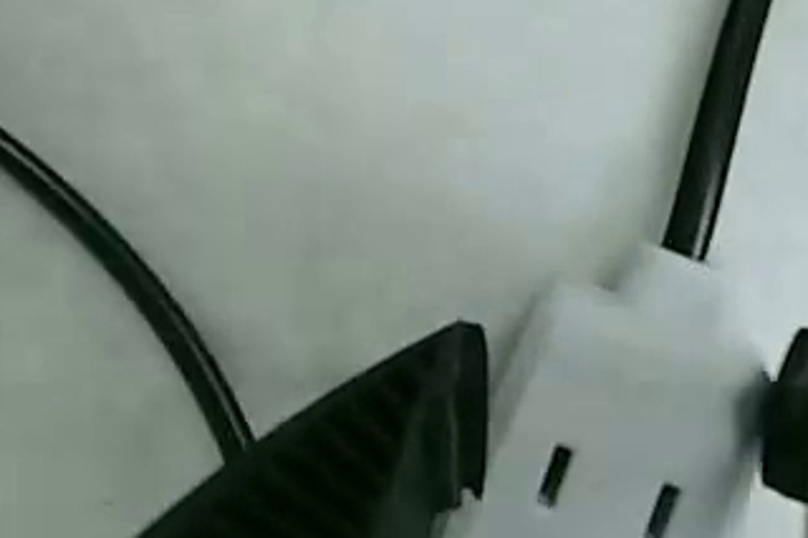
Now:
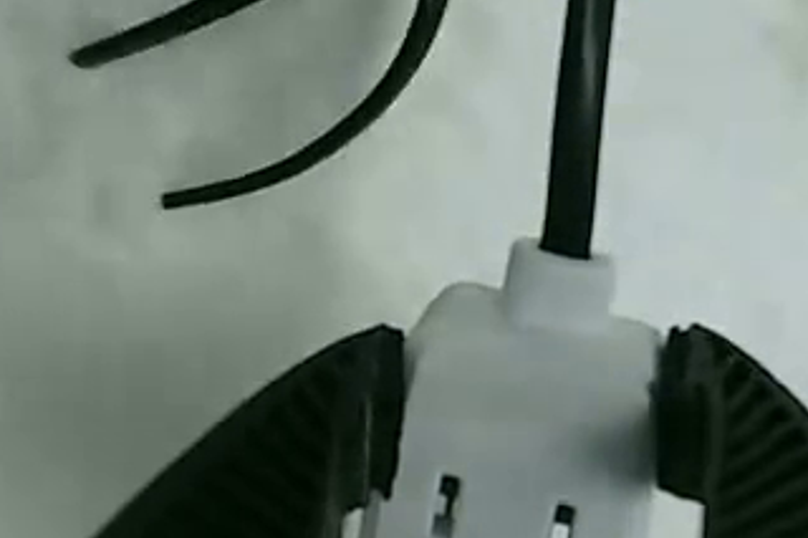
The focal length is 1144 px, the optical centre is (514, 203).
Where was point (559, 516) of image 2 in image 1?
moved
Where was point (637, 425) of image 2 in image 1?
moved
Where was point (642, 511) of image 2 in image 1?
moved
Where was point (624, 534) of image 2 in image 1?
moved
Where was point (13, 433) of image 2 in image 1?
out of view
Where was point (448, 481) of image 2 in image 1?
moved
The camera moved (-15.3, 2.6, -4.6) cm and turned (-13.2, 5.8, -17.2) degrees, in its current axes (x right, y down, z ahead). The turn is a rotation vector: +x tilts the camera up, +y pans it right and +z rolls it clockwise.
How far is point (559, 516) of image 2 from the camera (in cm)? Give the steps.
Same point in image 1: it moved, so can't triangulate
Depth ≈ 13.4 cm
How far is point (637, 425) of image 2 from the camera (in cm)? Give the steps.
Same point in image 1: it moved, so can't triangulate
Depth ≈ 13.1 cm
